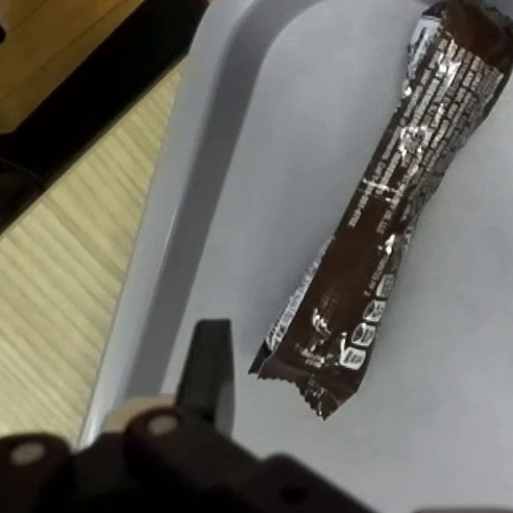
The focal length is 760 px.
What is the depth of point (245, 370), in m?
0.270
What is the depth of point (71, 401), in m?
0.281
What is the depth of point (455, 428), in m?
0.268
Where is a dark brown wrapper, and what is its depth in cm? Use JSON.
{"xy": [388, 206], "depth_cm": 22.1}
